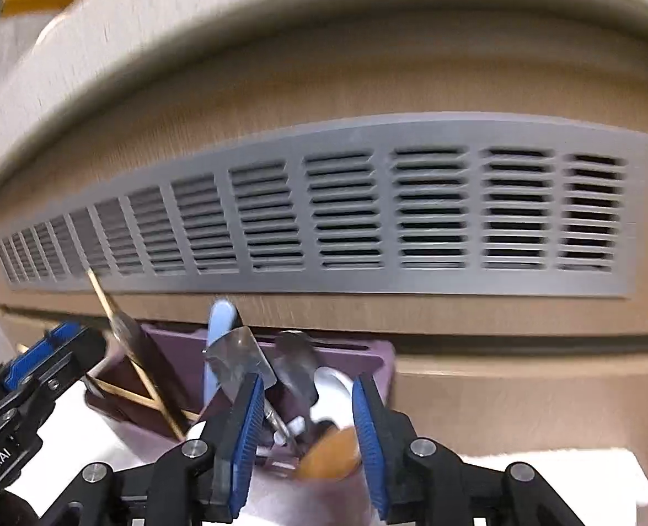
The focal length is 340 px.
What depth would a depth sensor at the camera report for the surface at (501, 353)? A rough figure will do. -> 17 cm
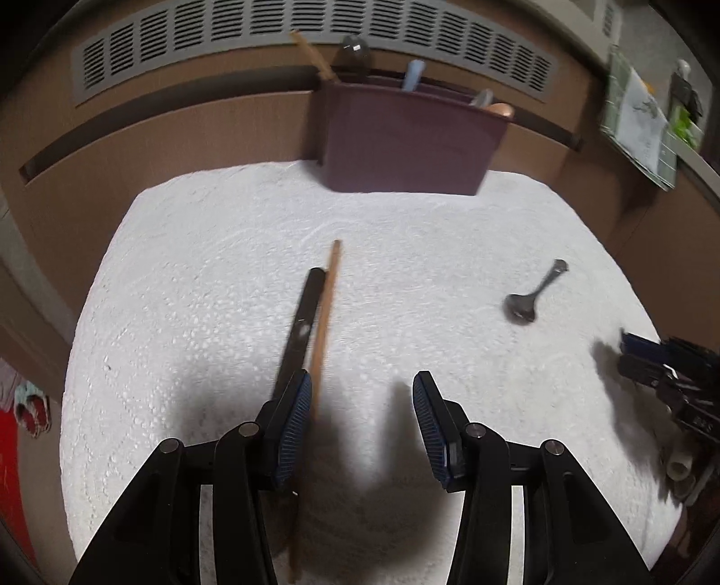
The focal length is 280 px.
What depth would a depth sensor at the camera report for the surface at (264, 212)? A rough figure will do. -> 21 cm
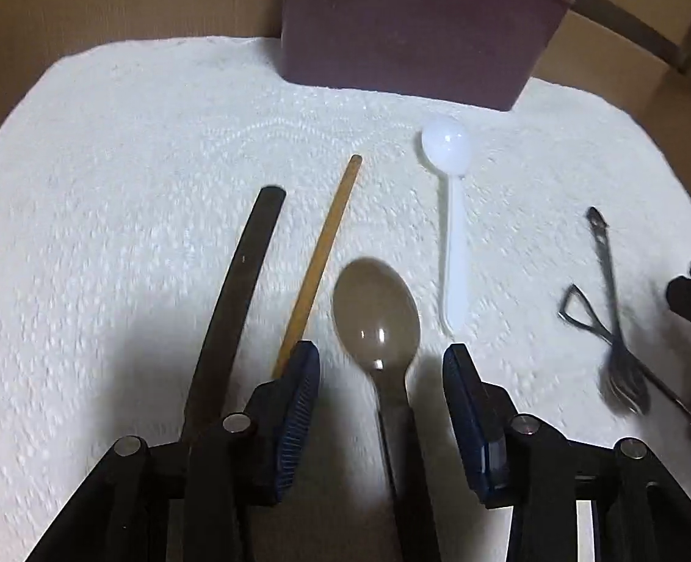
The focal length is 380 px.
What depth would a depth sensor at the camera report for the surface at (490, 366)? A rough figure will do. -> 14 cm
